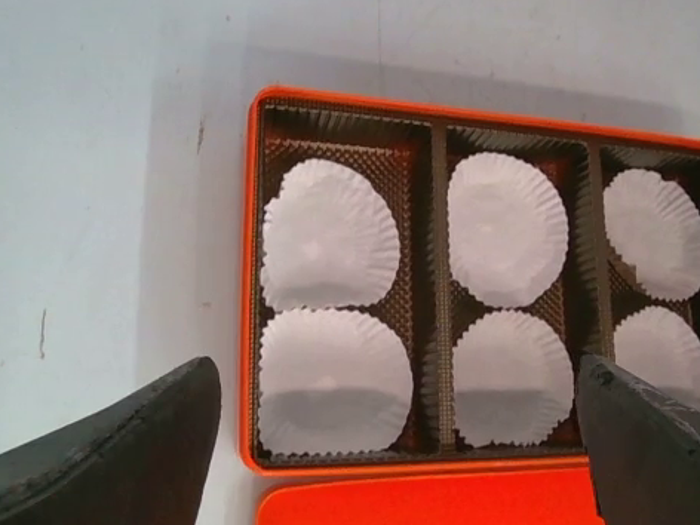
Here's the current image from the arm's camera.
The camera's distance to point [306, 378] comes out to 14.3 inches.
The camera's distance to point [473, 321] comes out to 15.1 inches.
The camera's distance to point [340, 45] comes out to 16.5 inches.
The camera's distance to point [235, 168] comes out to 15.2 inches.
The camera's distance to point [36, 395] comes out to 13.3 inches.
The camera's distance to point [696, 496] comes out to 3.3 inches.
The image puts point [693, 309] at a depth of 16.6 inches.
